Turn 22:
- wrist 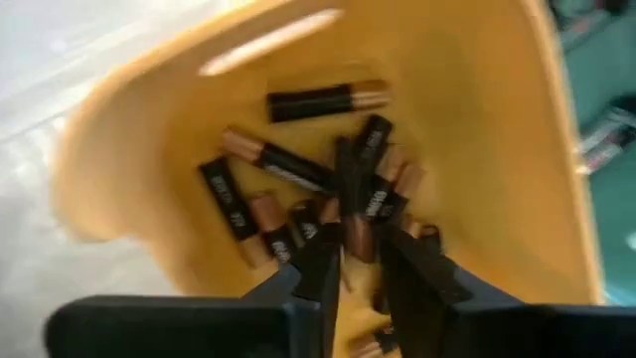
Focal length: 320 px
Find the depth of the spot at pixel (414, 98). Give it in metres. 0.117 metres
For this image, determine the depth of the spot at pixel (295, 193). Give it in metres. 0.120 metres
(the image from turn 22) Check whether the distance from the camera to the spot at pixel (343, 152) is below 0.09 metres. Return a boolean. False
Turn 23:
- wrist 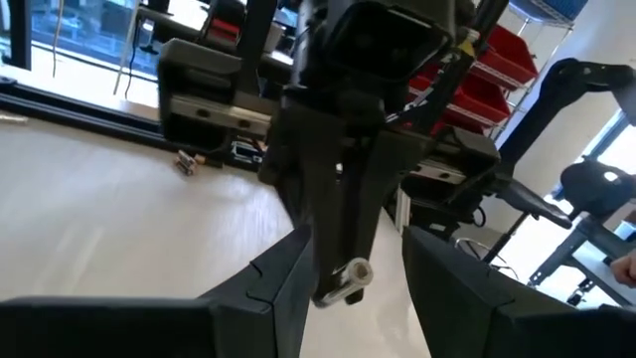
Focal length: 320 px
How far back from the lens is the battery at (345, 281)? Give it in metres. 0.127 metres
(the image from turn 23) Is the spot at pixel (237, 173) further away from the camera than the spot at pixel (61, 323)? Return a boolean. True
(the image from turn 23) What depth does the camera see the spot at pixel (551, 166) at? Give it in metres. 2.714 metres
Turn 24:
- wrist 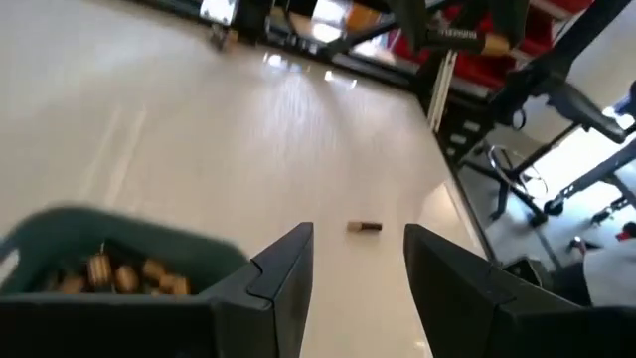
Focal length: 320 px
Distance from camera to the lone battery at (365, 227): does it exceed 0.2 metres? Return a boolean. True
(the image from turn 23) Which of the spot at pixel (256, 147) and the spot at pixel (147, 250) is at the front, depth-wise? The spot at pixel (147, 250)
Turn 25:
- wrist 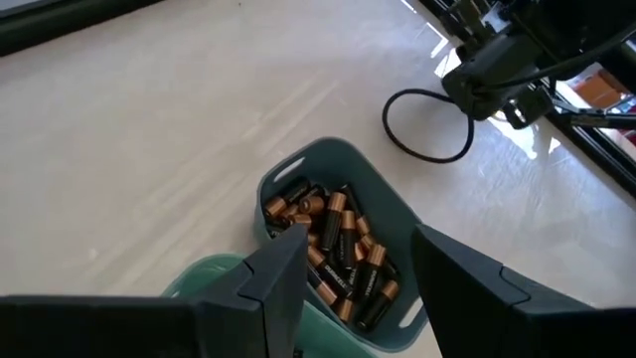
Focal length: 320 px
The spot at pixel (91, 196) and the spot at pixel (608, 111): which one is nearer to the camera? The spot at pixel (91, 196)
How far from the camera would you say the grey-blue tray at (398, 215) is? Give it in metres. 0.268 metres
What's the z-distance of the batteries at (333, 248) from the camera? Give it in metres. 0.261 metres
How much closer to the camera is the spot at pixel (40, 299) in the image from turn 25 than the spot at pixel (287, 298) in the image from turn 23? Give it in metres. 0.032 metres
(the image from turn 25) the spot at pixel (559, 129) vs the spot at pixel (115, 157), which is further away The spot at pixel (559, 129)
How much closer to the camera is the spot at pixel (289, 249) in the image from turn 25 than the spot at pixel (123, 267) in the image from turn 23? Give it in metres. 0.247 metres
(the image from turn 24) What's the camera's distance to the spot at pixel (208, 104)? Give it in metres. 0.423 metres
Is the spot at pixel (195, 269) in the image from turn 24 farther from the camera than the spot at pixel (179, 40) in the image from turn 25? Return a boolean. False
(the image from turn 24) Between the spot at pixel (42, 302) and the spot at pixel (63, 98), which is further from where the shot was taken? The spot at pixel (63, 98)
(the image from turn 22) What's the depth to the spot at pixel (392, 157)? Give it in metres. 0.122 metres
